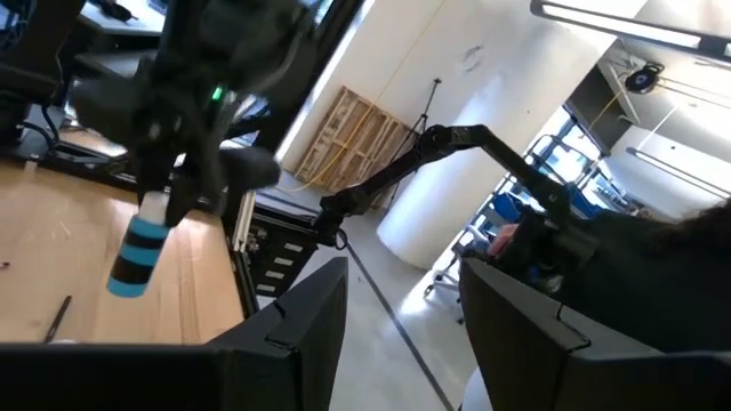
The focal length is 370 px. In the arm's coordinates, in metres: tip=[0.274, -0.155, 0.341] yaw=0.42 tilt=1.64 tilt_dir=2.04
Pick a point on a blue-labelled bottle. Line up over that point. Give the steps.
Blue-labelled bottle: pixel (145, 235)
Spot straight below the gripper: below the picture
Error right in the picture ~ -0.143 m
Error up in the picture ~ 0.217 m
Picture right, in the arm's axes = (cos(yaw), sin(yaw)) = (cos(0.42), sin(0.42)) = (0.913, 0.408)
Picture up, in the arm's axes = (-sin(yaw), cos(yaw)) = (-0.408, 0.913)
Move = error right * picture right + error up * picture up = -0.143 * (0.913, 0.408) + 0.217 * (-0.408, 0.913) = (-0.219, 0.140) m
Target = tip + move = (0.274, -0.155) + (-0.219, 0.140) = (0.055, -0.015) m
Distance to move = sqrt((-0.219)**2 + 0.140**2) = 0.260 m
Lined up before the move (within 0.02 m)? 0.260 >= 0.02, so no
